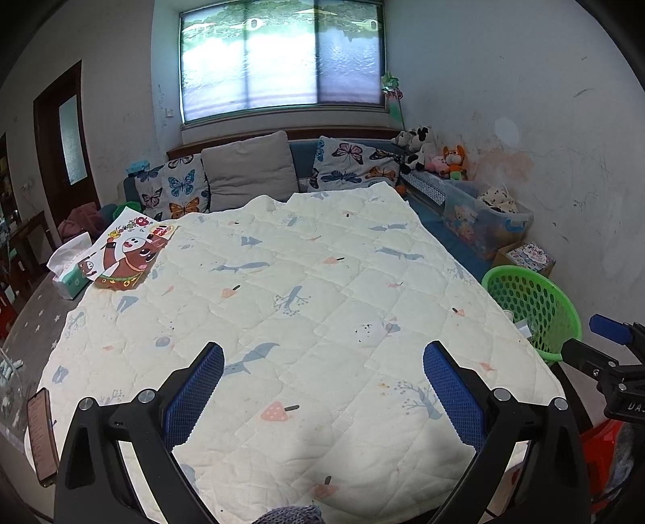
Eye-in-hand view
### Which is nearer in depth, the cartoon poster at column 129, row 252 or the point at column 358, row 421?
The point at column 358, row 421 is closer to the camera.

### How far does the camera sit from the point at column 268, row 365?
The camera is 26.2 centimeters from the point at column 268, row 365.

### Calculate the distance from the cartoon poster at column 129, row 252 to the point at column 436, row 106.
I get 192.3 centimeters.

